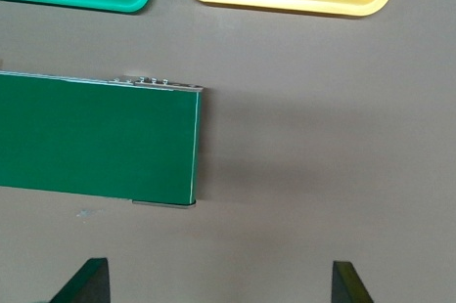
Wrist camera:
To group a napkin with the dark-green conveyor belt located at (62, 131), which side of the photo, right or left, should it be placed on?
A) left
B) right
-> A
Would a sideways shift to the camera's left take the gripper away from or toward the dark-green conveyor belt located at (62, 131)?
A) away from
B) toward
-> B
